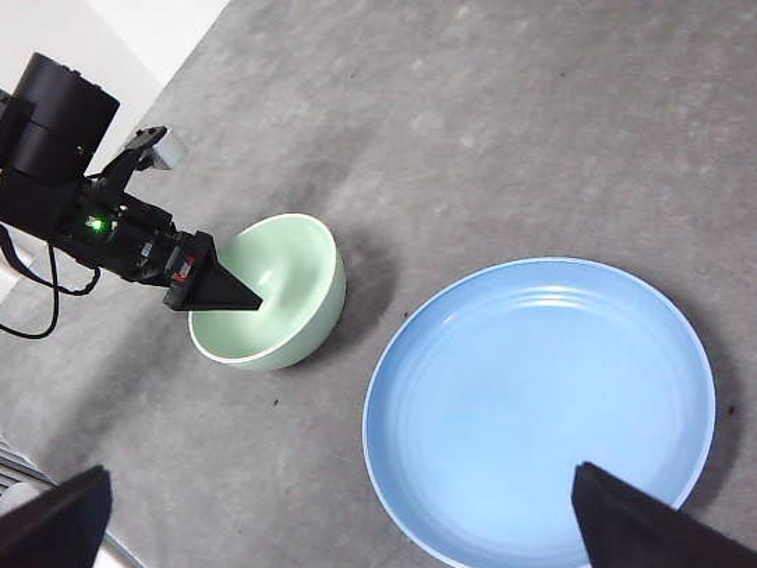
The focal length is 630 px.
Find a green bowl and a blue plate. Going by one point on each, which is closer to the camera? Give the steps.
Green bowl: pixel (285, 257), depth ≈ 53.6 cm
Blue plate: pixel (543, 366), depth ≈ 38.7 cm
Depths: 38.7 < 53.6
Answer: blue plate
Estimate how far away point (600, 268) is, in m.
0.378
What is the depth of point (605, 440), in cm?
35.0
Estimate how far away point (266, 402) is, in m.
0.488
